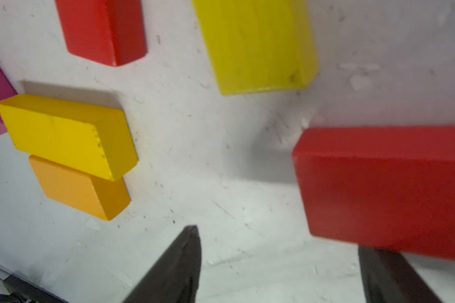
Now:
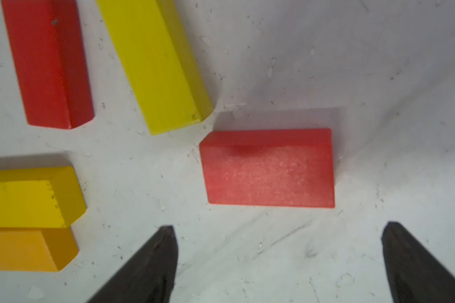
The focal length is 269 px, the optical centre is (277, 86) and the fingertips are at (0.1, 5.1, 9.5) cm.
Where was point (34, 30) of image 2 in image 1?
out of view
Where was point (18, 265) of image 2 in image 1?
[71, 203]
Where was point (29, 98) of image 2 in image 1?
[67, 19]
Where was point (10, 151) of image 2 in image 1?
[61, 80]
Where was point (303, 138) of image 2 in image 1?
out of view
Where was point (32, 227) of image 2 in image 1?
[81, 171]
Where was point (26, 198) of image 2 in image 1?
[73, 139]
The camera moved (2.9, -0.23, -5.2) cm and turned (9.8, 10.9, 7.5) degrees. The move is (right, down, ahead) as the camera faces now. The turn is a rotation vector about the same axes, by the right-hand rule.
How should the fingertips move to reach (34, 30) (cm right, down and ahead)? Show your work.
In image 1: out of view, so can't triangulate
Depth by eye ≈ 12.7 cm
Right of the camera ≈ -11.5 cm
Down from the camera ≈ -2.4 cm
Offset = (right, down, depth) − fingertips = (-11.5, -2.4, 12.7) − (0.1, 5.1, 9.5) = (-11.6, -7.5, 3.2) cm
Between the fingers? no
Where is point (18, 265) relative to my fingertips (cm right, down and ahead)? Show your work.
In image 1: (71, 203)
Lens distortion: small
With the camera's turn undone = (71, 203) rotated by (-9.8, -10.9, -7.5) degrees = (-32, 335)
Disparity in y = 335 − 265 = 70 px
Pixels from centre = 335 − 86 = 249 px
Depth = (focal length × move down − pixels from centre × move ahead) ÷ disparity = (269 × (-0.23) − 249 × (-5.2)) ÷ 70 = (-61.87 − (-1294.8)) ÷ 70 = 1232.93 ÷ 70 = 17.6 cm
Right of the camera ≈ -17.0 cm
Down from the camera ≈ 11.0 cm
Offset = (right, down, depth) − fingertips = (-17.0, 11.0, 17.6) − (0.1, 5.1, 9.5) = (-17.1, 5.9, 8.1) cm
Between the fingers? no
